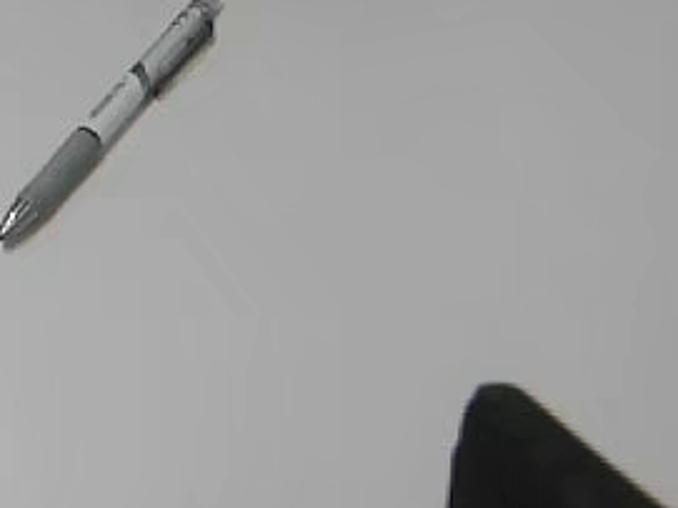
Question: In the actual world, the spot at pixel x=649, y=434 is how far from the spot at pixel x=511, y=474 (meters)? Leave out the unit.
Answer: 0.308

Question: Depth of the spot at pixel x=484, y=6 from the viewer (meters)? Leave out the unit.
Answer: 0.513

Question: How far is the spot at pixel x=111, y=48 away from the spot at pixel x=589, y=484 (meters)? Leave out the unit.
Answer: 0.403

Question: i need the depth for the spot at pixel x=644, y=269
(in meters) Leave out the unit.
Answer: 0.440

Question: Can you tell how far the spot at pixel x=589, y=484 is from the camera (meters)? Leave out the unit.
Answer: 0.101

